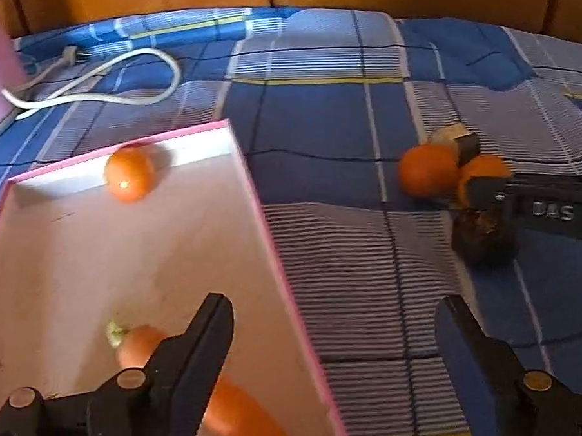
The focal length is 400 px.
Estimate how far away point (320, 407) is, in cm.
16.8
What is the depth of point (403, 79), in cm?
37.4
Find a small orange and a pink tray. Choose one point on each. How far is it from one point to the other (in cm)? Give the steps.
Small orange: pixel (426, 169), depth ≈ 25.5 cm
Pink tray: pixel (72, 259), depth ≈ 22.0 cm
Difference in the image plane ≈ 24.3 cm
Depth difference = 25.5 - 22.0 = 3.5 cm
Distance = sqrt(difference in the image plane^2 + depth difference^2) = sqrt(24.3^2 + 3.5^2) = 24.6 cm
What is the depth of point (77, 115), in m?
0.343
